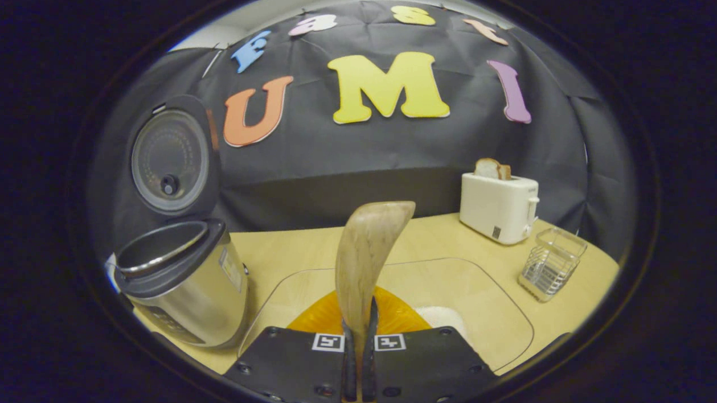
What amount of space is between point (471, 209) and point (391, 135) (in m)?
0.335

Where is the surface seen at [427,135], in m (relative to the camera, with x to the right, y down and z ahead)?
(0.206, -0.227, 0.504)

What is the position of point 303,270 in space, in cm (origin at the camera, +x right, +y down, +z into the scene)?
(-11.1, 15.3, 34.0)

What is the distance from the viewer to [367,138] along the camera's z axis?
53.4 cm

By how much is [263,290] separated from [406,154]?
1.735 feet

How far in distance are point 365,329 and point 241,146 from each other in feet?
2.463

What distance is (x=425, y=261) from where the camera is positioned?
0.332 meters

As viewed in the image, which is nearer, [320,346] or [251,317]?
[320,346]

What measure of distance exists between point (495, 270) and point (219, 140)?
1.002 metres

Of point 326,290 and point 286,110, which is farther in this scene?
point 286,110

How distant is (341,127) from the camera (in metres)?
0.538

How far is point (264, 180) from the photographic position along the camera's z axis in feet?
1.985

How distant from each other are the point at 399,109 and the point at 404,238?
427 millimetres

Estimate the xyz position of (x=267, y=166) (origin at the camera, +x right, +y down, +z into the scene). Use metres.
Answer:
(-0.315, -0.146, 0.591)

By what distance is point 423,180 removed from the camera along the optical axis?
54.6 centimetres

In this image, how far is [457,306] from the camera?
19.5 cm

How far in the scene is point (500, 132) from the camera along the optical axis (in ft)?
1.476

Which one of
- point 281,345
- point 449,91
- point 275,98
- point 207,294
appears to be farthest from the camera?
point 275,98

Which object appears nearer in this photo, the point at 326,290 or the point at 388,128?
the point at 326,290

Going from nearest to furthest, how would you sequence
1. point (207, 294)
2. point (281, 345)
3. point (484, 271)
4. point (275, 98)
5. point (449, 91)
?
point (281, 345)
point (207, 294)
point (484, 271)
point (449, 91)
point (275, 98)

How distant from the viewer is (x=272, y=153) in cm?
58.0

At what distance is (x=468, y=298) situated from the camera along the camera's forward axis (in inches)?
8.07

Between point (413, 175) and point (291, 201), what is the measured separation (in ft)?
1.340
